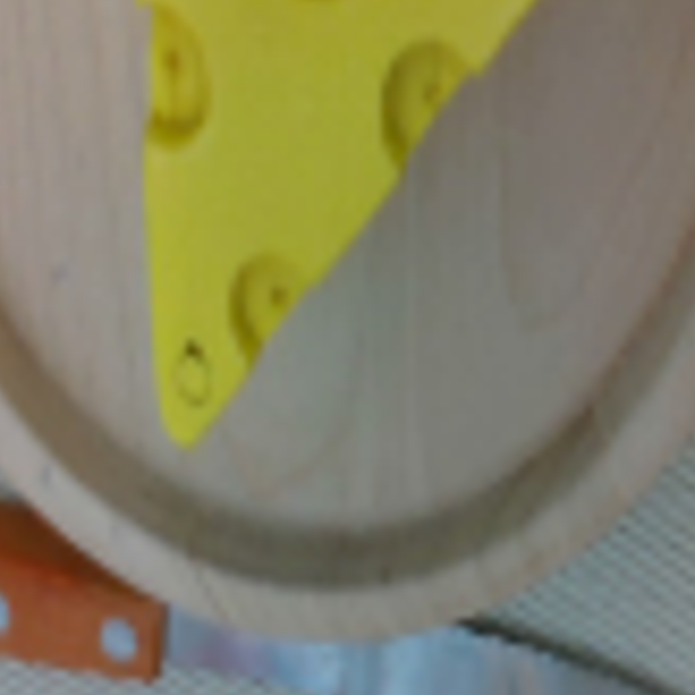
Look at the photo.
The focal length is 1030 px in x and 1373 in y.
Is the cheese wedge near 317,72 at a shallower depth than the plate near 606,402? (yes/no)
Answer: yes
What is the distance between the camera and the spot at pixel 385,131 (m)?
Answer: 0.099m
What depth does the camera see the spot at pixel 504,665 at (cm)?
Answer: 15.9cm
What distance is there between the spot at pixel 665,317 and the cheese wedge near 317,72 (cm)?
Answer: 6.0cm
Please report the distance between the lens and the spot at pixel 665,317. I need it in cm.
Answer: 13.5cm
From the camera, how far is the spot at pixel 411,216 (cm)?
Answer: 13.4cm
